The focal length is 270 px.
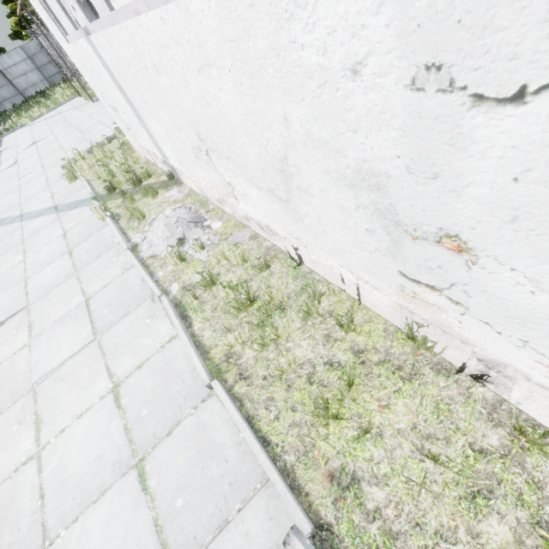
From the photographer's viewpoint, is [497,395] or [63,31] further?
[63,31]

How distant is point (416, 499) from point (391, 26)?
9.29 feet

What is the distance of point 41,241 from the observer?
6652 millimetres

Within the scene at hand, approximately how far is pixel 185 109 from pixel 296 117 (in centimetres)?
206

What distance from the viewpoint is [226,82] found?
2.24 meters

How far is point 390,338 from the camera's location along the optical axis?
9.03 feet

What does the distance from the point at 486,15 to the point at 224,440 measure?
3.21 meters

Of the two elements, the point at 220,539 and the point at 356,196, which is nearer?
the point at 356,196

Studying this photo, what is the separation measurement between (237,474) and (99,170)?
8.56m

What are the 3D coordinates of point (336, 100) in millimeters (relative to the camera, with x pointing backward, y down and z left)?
(-1529, -968, -346)

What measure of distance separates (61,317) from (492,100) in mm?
5697

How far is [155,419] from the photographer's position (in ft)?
9.76

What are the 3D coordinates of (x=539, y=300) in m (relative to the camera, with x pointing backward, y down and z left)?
(-1.39, 0.13, -1.34)

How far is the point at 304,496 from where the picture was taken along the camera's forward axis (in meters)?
2.20

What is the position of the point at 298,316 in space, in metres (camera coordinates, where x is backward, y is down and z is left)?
(-2.99, 0.46, -0.27)

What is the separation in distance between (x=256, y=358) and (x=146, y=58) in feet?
12.1

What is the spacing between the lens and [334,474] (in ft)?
7.30

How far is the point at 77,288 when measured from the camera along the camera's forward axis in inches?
195

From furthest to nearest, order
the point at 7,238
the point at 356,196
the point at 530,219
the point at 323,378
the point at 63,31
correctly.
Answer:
1. the point at 7,238
2. the point at 63,31
3. the point at 323,378
4. the point at 356,196
5. the point at 530,219

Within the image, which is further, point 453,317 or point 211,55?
point 211,55

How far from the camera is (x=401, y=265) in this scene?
6.79 ft

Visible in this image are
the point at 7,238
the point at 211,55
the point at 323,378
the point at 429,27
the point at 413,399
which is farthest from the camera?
the point at 7,238

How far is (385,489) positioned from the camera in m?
2.08
